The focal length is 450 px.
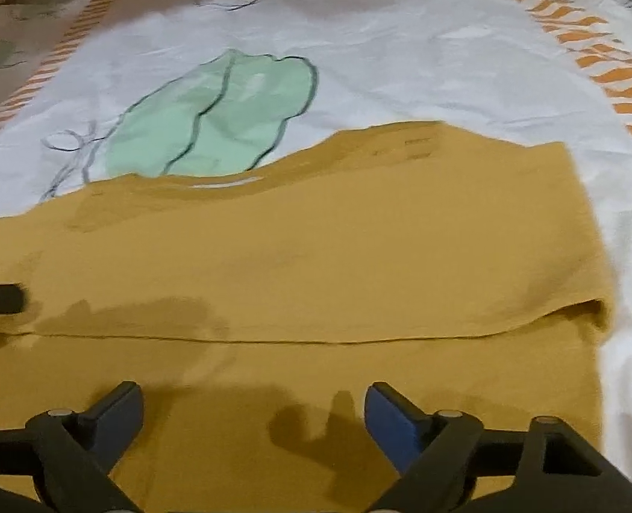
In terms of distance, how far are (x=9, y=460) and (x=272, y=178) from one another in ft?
0.794

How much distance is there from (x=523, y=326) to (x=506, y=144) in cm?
13.2

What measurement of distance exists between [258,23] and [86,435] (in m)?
0.580

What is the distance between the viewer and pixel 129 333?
0.728ft

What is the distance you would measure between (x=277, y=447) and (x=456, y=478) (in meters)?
0.113

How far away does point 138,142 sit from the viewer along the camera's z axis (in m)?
0.389

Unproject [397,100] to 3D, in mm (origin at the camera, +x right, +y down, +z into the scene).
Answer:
(66, -121, 333)

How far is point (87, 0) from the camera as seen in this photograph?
0.845m

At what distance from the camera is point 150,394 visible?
196 millimetres

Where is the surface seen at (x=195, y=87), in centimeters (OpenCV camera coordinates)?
(-11.9, -17.6, 42.8)

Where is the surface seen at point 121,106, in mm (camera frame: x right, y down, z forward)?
(-219, -178, 466)

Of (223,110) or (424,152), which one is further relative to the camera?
(223,110)

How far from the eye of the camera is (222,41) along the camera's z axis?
0.527 meters

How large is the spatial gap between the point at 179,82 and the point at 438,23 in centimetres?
29.4

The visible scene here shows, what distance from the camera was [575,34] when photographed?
39.3 cm

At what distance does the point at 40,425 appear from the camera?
7.7 cm

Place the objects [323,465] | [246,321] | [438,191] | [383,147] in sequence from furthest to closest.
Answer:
[383,147] → [438,191] → [246,321] → [323,465]

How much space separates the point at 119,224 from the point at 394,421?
0.822 feet

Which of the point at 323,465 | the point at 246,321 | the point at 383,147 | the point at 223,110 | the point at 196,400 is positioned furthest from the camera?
the point at 223,110

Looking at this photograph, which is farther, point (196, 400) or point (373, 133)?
point (373, 133)

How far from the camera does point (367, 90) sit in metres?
0.353

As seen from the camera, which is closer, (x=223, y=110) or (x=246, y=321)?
(x=246, y=321)

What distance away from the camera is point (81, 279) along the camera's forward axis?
26.0cm
